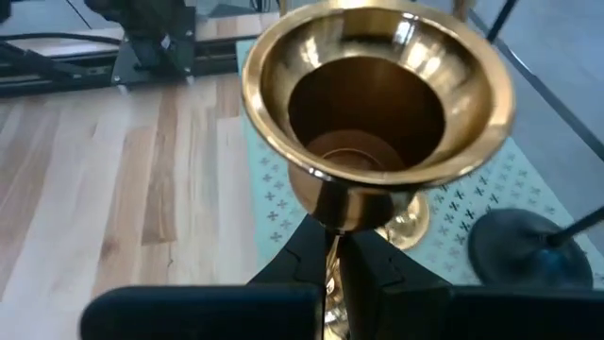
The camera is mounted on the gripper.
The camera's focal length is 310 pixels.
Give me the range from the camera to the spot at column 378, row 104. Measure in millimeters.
Seen from the camera, the spot at column 378, row 104 lies at a depth of 90 millimetres.

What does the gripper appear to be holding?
It appears to be holding a shiny gold-coloured metal object with a wide, cup-like top.

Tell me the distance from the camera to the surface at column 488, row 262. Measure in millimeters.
The distance from the camera to the surface at column 488, row 262 is 181 millimetres.

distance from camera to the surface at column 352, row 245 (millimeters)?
The distance between the lens and the surface at column 352, row 245 is 79 millimetres.

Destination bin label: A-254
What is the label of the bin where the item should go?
A-254

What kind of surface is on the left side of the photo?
It is a light wooden surface with planks in varying shades of brown.

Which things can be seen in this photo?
There is a shiny gold cup-like object, a pale green patterned mat, a wooden surface, a dark round base with a rod, and some black equipment with a cable.

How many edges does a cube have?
A cube has 12 edges.

